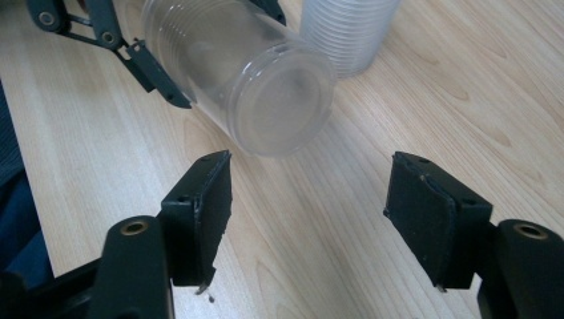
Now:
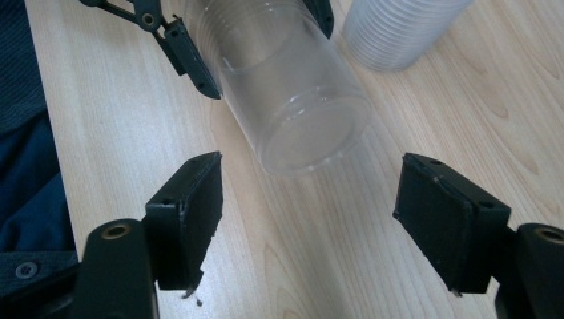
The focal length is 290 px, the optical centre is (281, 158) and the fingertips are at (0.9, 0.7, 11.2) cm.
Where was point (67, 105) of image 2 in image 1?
[43, 159]
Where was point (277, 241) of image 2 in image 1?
[268, 256]
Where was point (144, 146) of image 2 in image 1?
[123, 185]
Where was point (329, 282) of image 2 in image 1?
[328, 290]
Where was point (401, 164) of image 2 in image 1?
[390, 162]
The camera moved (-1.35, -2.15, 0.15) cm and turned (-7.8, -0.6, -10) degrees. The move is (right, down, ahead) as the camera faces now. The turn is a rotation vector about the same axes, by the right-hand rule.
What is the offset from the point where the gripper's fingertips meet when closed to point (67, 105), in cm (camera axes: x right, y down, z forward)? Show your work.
Same point in image 1: (43, 159)
Lens distortion: small
With the camera's turn undone = (43, 159) rotated by (7.8, 0.6, 10) degrees = (51, 78)
Shift in y = 78 - 105 = -27 px
Pixels from centre = 78 - 158 = -80 px
Depth = (focal length · move down - pixels from centre · move ahead) / shift = (290 · (-2.15) - (-80) · 0.15) / (-27) = (-623.5 - (-12)) / (-27) = -611.5 / (-27) = 22.6 cm
Right of the camera ≈ -16.9 cm
Down from the camera ≈ -4.2 cm
Offset = (right, down, depth) - fingertips = (-16.9, -4.2, 22.6) - (0.9, 0.7, 11.2) = (-17.8, -4.9, 11.4) cm
If I closed now, would that point be between the fingertips? no
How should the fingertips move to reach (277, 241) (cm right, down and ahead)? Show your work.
Same point in image 1: (268, 256)
Lens distortion: small
With the camera's turn undone = (268, 256) rotated by (7.8, 0.6, 10) degrees = (259, 211)
Shift in y = 211 - 241 = -30 px
Pixels from centre = 211 - 158 = 53 px
Depth = (focal length · move down - pixels from centre · move ahead) / shift = (290 · (-2.15) - 53 · 0.15) / (-30) = (-623.5 - 7.95) / (-30) = -631.45 / (-30) = 21.0 cm
Right of the camera = (x - centre x) · depth / focal length = (277 - 281) · 21.0 / 290 = -0.3 cm
Down from the camera = (y - centre y) · depth / focal length = (241 - 158) · 21.0 / 290 = 6.0 cm
Offset = (right, down, depth) - fingertips = (-0.3, 6.0, 21.0) - (0.9, 0.7, 11.2) = (-1.2, 5.3, 9.8) cm
If I closed now, would that point be between the fingertips? no
